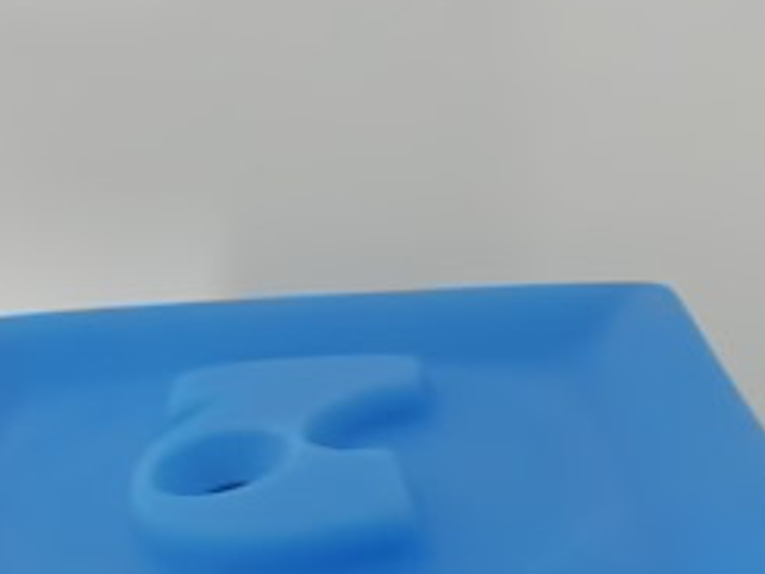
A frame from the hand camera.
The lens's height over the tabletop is 13.2 cm.
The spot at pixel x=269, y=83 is 0.0 cm above the tabletop.
